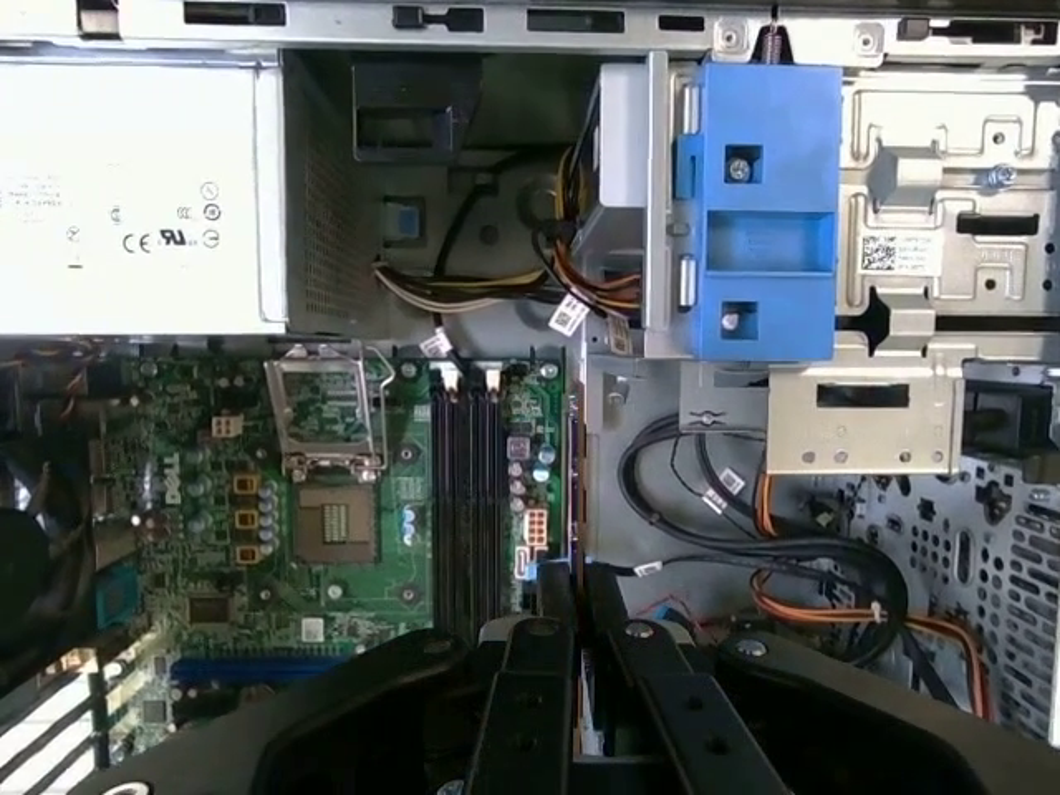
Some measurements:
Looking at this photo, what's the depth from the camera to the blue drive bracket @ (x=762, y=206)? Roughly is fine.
182 mm
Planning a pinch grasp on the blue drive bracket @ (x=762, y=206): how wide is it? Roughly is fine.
45 mm
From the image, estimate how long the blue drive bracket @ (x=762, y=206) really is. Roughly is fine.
82 mm
